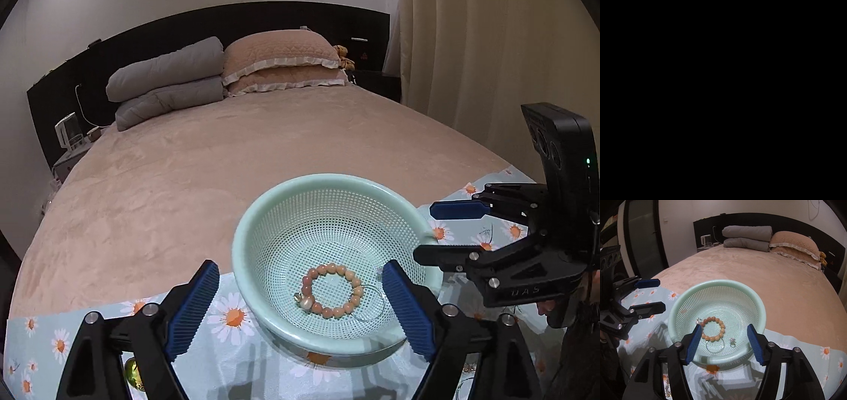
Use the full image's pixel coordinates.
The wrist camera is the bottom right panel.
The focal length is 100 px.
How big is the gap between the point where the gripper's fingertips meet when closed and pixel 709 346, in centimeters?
11.1

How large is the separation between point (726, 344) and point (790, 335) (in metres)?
0.175

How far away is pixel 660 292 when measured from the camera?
40.3cm

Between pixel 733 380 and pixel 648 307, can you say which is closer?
pixel 648 307

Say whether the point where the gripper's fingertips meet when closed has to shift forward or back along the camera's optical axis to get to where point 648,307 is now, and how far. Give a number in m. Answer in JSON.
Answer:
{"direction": "back", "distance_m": 0.032}

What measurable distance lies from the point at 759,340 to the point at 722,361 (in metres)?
0.076

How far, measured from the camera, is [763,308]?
18.0 cm

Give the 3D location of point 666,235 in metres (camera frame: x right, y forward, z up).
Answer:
(-1.052, 1.182, 1.245)

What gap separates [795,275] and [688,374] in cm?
70.1

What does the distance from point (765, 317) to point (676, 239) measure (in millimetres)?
2046

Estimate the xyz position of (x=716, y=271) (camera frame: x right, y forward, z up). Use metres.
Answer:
(-0.037, 0.499, 0.168)

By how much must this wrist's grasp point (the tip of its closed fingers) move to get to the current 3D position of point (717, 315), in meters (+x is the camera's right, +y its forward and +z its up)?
(-0.018, 0.139, 0.000)

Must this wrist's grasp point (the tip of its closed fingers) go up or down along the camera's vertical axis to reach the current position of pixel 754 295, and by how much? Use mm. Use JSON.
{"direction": "up", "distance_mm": 51}

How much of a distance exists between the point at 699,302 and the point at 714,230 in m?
1.768

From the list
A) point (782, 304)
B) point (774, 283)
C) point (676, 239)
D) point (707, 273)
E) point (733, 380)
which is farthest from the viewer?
point (676, 239)

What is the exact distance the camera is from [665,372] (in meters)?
0.150

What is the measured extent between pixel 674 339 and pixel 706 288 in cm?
15.9

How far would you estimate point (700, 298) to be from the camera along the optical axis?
267mm

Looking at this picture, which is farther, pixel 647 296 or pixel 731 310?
pixel 647 296

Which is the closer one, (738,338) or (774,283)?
(738,338)

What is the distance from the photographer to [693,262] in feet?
2.286

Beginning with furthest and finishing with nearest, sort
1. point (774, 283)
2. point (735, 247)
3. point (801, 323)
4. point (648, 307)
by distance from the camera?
point (735, 247) → point (774, 283) → point (801, 323) → point (648, 307)

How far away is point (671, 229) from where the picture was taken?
1.207 m

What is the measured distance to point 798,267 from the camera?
1.851 feet

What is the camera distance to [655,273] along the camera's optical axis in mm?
1368

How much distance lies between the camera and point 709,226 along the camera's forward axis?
141.6 cm

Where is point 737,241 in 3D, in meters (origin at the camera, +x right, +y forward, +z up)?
(0.179, 0.992, 0.746)
